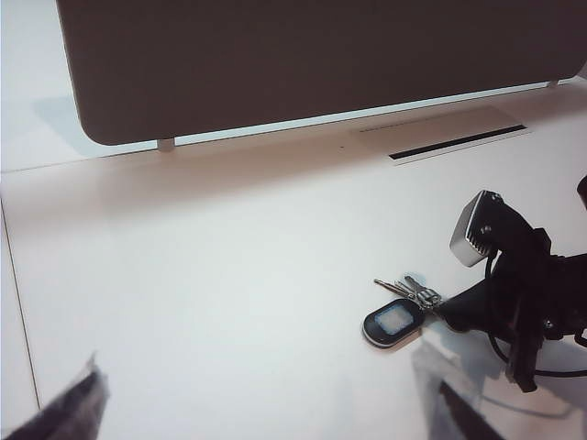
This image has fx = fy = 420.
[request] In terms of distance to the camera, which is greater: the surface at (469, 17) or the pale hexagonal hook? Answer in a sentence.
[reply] I can't find the pale hexagonal hook in this picture.
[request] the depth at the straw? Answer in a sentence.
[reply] There isn't a straw in this view.
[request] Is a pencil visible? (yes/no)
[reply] No
